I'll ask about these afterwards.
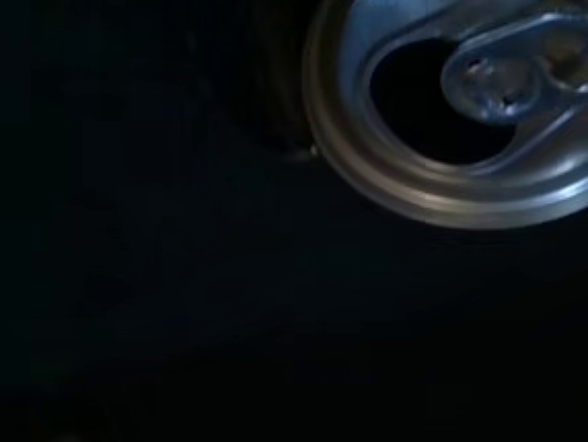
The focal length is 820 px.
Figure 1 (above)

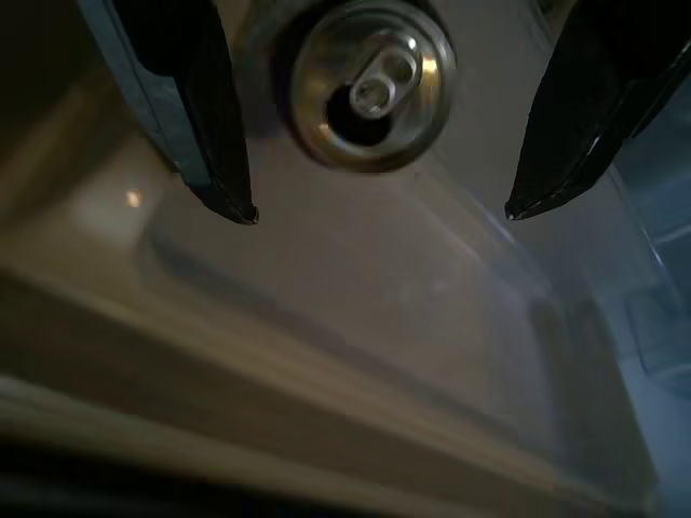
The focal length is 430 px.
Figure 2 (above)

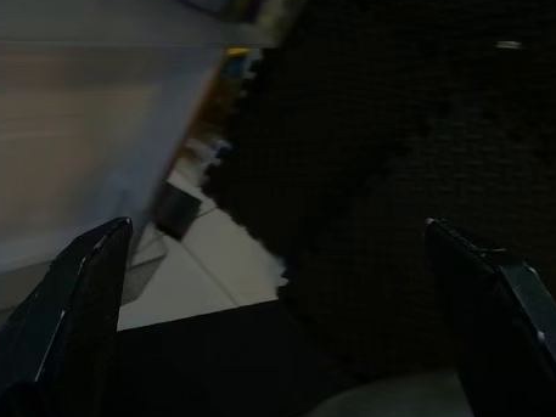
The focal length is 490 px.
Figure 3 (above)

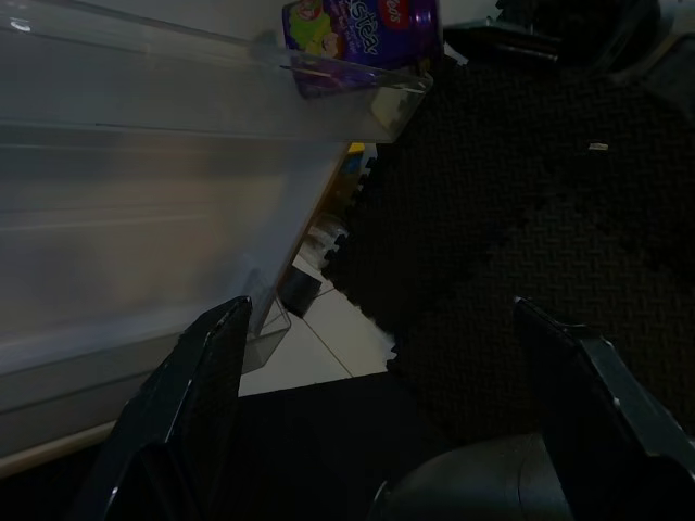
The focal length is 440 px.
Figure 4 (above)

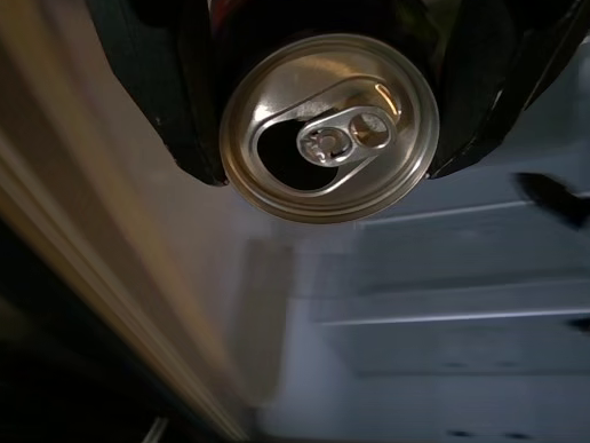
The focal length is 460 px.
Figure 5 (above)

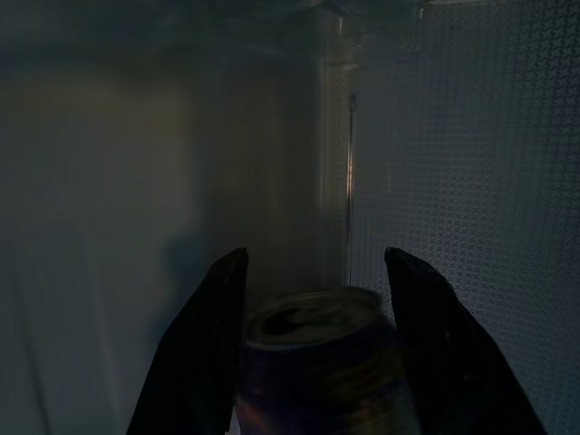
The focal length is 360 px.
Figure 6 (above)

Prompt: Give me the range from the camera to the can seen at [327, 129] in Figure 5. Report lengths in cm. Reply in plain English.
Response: The can seen at [327, 129] in Figure 5 lies at roughly 8.7 cm from the camera.

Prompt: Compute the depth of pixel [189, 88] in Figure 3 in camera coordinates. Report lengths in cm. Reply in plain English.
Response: Pixel [189, 88] in Figure 3 is at a depth of 45.4 cm.

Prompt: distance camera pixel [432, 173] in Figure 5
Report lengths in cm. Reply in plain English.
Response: Pixel [432, 173] in Figure 5 lies at roughly 9.5 cm from the camera.

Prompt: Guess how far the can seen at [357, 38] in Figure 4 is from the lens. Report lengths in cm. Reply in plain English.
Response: From where the picture was taken, the can seen at [357, 38] in Figure 4 is about 29.1 cm away.

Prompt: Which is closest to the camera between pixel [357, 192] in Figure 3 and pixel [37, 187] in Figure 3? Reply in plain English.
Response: Between pixel [357, 192] in Figure 3 and pixel [37, 187] in Figure 3, the one more in the foreground is pixel [37, 187] in Figure 3.

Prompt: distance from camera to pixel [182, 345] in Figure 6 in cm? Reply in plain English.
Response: Seen from the camera, pixel [182, 345] in Figure 6 lies at a depth of 7.0 cm.

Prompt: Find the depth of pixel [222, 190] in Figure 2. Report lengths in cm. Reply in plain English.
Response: Along the camera's viewing axis, pixel [222, 190] in Figure 2 is 8.6 cm out.

